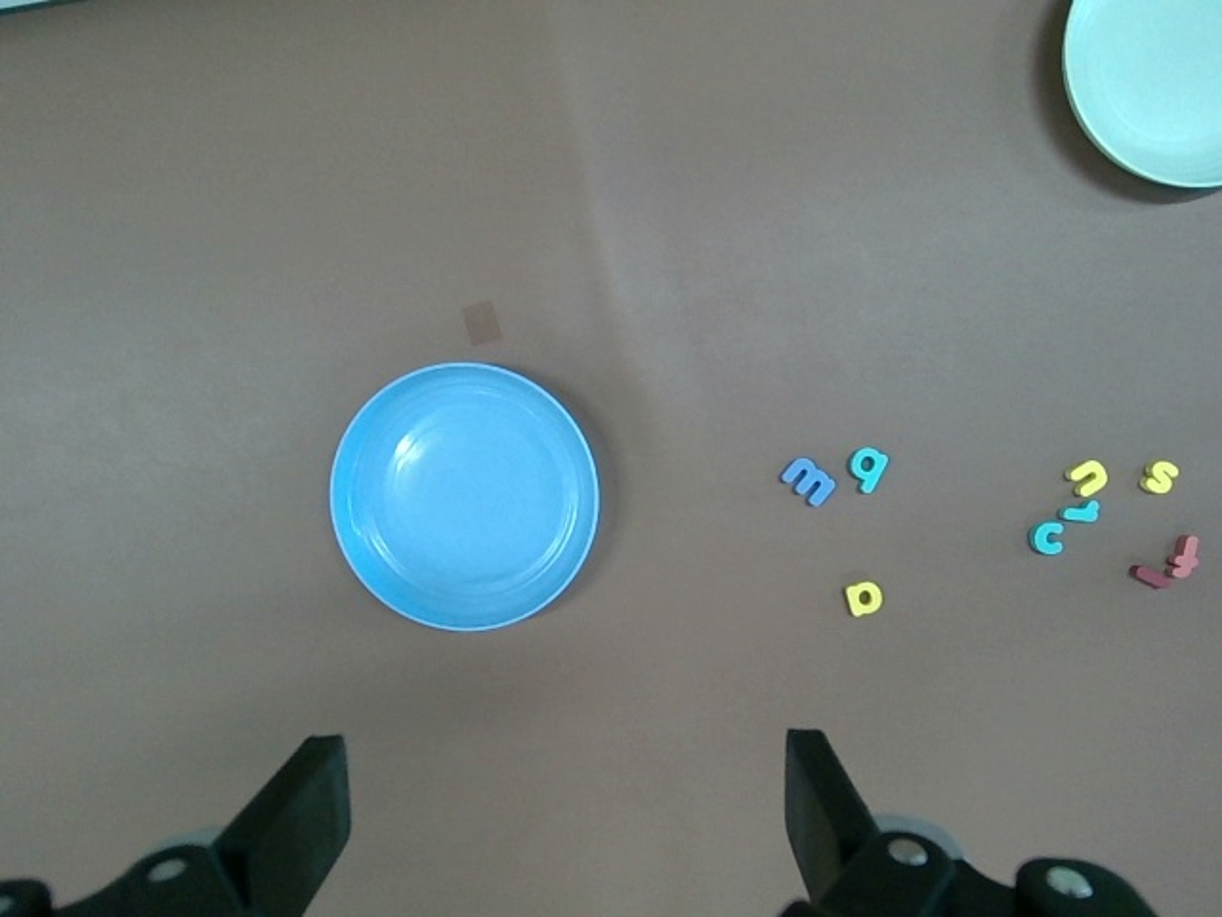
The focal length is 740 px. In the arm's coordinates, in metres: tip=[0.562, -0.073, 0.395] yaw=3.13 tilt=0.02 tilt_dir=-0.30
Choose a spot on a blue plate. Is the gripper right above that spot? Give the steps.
Blue plate: pixel (464, 478)
Where the gripper would land: (613, 504)
Error right in the image ~ -0.112 m
Error up in the image ~ 0.023 m
Image right, in the arm's axes = (cos(yaw), sin(yaw)) = (cos(3.13), sin(3.13)) = (-1.000, 0.012)
Image up, in the arm's axes = (-sin(yaw), cos(yaw)) = (-0.012, -1.000)
Move = error right * image right + error up * image up = -0.112 * (-1.000, 0.012) + 0.023 * (-0.012, -1.000) = (0.112, -0.024) m
Target = tip + move = (0.562, -0.073) + (0.112, -0.024) = (0.674, -0.097) m
Distance to move = sqrt(0.112**2 + (-0.024)**2) = 0.115 m
Lined up (within 0.02 m)? 0.115 >= 0.02, so no
